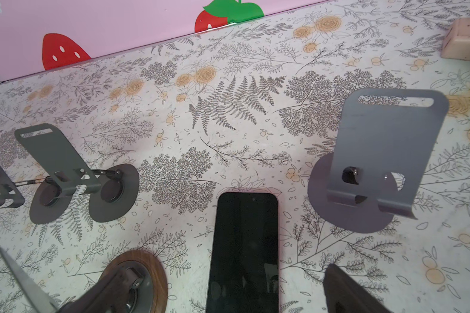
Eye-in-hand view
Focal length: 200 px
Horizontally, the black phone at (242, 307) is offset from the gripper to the right.
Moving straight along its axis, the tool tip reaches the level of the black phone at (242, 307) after 5.3 cm.
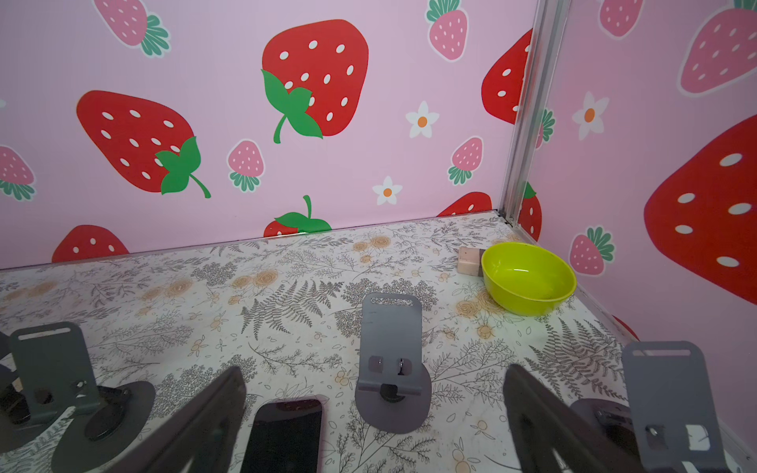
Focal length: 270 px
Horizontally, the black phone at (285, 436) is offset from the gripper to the left.
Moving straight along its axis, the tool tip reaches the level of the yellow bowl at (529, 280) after 25.6 cm.
